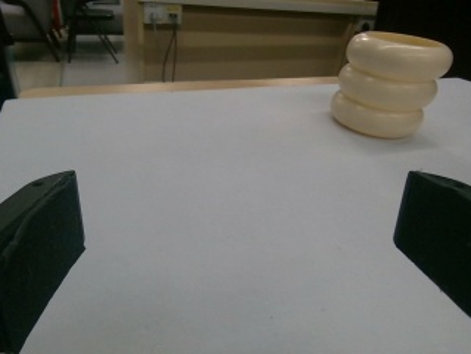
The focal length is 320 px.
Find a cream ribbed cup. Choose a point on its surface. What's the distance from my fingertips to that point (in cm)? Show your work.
Where the fingertips would meet: pixel (233, 182), depth ≈ 11.2 cm
Cream ribbed cup: pixel (396, 67), depth ≈ 32.0 cm
Ahead = object depth − fingertip depth = 32.0 − 11.2 = 20.8 cm
Right of the fingertips ≈ 18.4 cm
Down from the fingertips ≈ -11.3 cm
Straight-line distance = √(ahead² + right² + down²) = √(20.8² + 18.4² + (-11.3)²) = 30.0 cm
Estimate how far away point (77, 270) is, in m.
0.178
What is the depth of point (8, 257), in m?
0.061
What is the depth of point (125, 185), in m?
0.251
